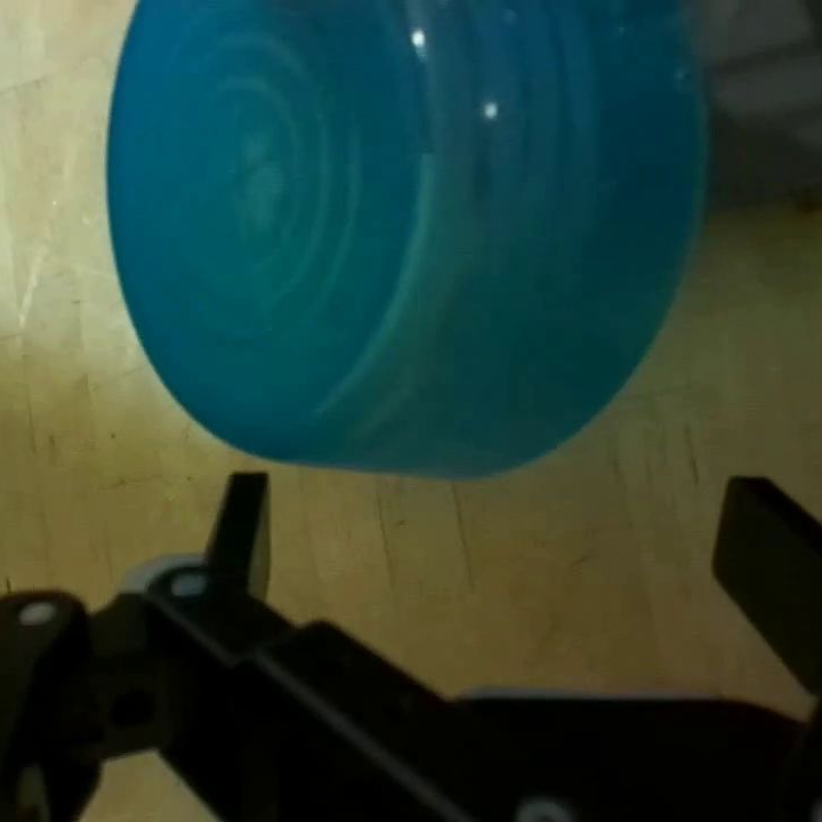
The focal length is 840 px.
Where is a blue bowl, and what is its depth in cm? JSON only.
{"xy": [404, 167], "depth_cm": 11.2}
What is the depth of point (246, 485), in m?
0.148
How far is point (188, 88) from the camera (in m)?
0.143
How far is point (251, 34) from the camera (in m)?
0.131
